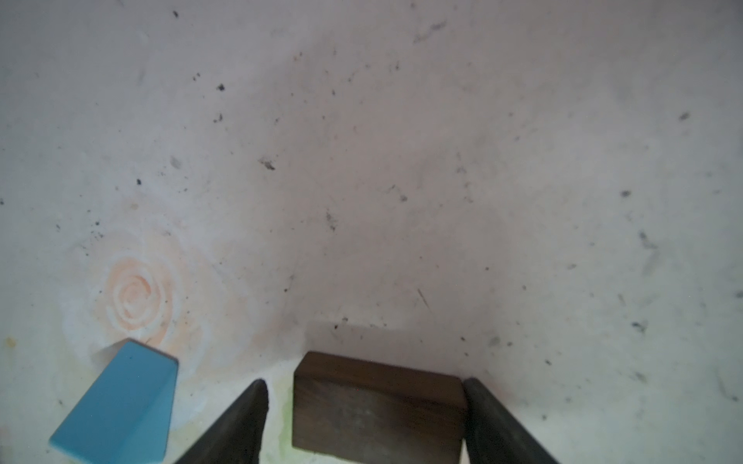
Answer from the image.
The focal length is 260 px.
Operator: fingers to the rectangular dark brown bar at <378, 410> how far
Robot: 0.8cm.
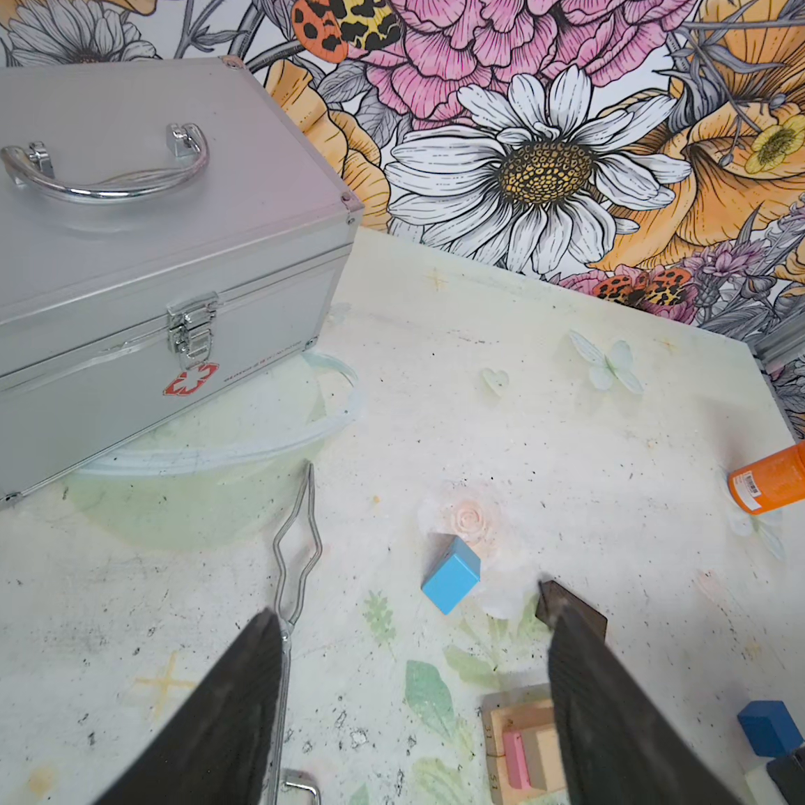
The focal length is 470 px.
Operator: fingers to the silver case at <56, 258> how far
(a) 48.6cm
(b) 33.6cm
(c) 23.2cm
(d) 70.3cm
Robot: (c)
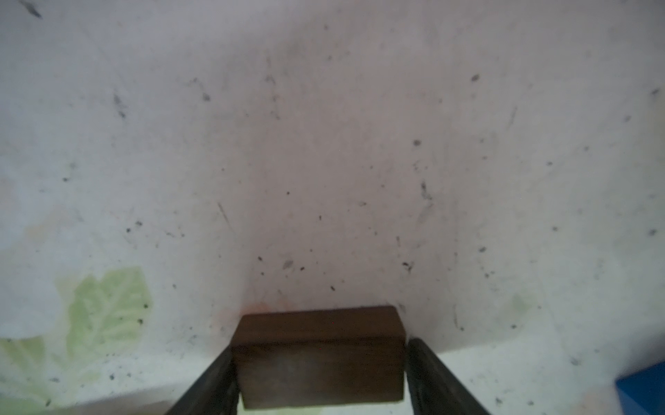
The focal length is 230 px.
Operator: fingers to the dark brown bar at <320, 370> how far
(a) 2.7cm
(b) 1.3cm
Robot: (b)
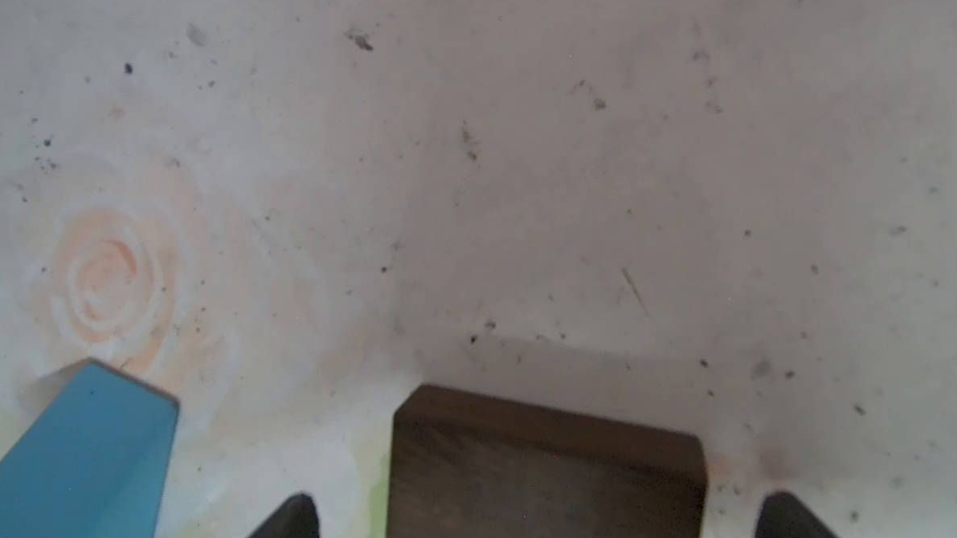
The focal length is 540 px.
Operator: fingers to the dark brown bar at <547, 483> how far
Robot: 0.9cm.
